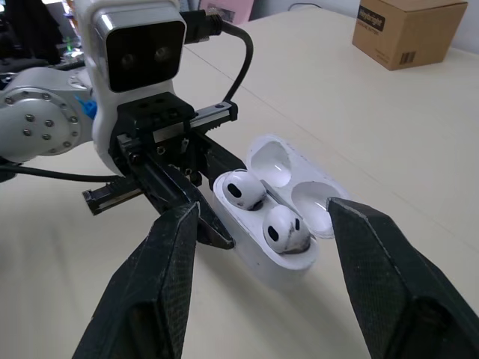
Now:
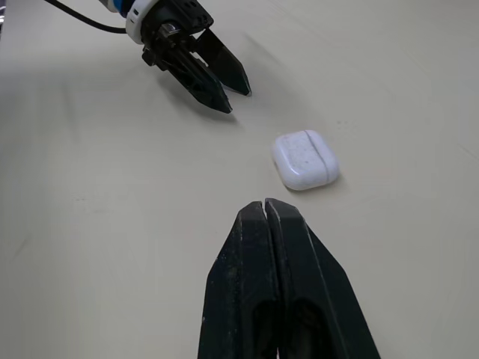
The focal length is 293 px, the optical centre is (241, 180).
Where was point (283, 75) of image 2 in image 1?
hidden
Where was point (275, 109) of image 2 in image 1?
hidden
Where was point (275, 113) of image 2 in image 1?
hidden
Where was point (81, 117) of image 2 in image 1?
[95, 253]
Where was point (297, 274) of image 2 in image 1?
on the gripper
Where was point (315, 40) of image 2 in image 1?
[304, 135]
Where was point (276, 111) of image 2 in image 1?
hidden
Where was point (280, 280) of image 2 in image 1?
on the gripper
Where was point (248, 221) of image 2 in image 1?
on the gripper
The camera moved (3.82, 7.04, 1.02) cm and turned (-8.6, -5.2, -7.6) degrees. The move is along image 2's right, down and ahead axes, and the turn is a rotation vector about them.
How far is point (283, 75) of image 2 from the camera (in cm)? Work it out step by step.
Same point in image 1: hidden, so can't triangulate
Depth by eye ~ 31.5 cm
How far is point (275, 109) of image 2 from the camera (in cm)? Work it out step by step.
Same point in image 1: hidden, so can't triangulate
Depth by eye ~ 27.8 cm
